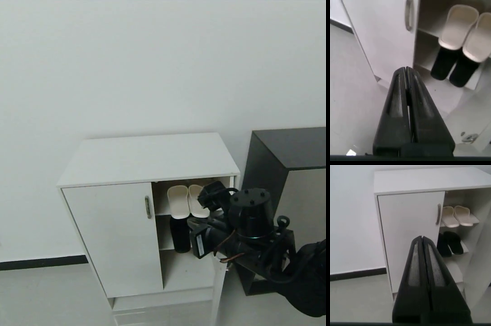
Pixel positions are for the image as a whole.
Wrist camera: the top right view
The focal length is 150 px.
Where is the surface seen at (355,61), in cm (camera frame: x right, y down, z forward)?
(-47.9, -16.5, 121.9)

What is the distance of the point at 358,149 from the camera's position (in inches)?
36.72

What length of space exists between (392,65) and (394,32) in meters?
0.208

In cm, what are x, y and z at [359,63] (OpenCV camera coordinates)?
(-43.9, -14.8, 120.9)

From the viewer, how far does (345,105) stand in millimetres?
1053

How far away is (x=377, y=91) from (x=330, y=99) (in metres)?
0.374

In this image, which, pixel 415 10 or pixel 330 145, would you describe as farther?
pixel 330 145

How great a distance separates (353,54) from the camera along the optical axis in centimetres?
124.5

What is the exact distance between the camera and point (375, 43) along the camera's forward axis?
51.4 cm

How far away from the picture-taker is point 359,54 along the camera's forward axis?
48.72 inches

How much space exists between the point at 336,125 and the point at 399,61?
0.759 metres

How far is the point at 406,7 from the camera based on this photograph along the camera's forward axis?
328mm

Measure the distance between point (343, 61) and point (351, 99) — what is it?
36.8cm

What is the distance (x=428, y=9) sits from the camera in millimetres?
600

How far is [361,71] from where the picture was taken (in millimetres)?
1179

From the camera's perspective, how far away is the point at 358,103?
1065 millimetres

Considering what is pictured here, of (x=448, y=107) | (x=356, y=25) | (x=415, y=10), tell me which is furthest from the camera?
(x=448, y=107)

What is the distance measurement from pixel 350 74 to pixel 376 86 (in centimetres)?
25.4

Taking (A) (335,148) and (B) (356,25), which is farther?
(A) (335,148)

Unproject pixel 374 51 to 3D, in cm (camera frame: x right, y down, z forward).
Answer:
(-14.4, -11.6, 56.6)

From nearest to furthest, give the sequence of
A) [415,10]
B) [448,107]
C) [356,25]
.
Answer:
1. [415,10]
2. [356,25]
3. [448,107]

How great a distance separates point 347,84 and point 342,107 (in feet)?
0.619
